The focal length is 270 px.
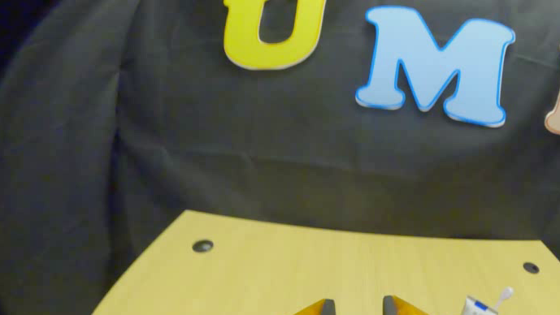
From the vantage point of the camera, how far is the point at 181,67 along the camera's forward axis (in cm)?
74.5

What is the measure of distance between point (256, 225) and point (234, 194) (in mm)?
135

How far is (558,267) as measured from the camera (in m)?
0.36

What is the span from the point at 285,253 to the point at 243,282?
0.15 metres

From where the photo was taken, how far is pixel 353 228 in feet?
2.38

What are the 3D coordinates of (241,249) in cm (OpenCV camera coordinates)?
(-11.8, 27.7, 66.4)

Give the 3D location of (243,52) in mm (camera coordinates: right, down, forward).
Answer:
(-124, -333, 673)

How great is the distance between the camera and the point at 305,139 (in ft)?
2.25

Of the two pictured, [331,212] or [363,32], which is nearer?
[363,32]

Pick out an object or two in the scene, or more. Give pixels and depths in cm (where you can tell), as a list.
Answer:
- slim toothbrush (507, 294)
- counter (249, 285): 53.0 cm

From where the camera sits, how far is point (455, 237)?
62.0 cm

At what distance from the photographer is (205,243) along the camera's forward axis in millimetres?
697

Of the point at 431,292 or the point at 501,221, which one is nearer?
the point at 431,292

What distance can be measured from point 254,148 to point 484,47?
2.278 ft

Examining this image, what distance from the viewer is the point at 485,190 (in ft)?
1.77

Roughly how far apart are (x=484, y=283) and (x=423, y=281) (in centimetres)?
17.3

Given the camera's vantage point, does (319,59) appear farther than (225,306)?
Yes

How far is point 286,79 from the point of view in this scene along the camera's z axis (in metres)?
0.65
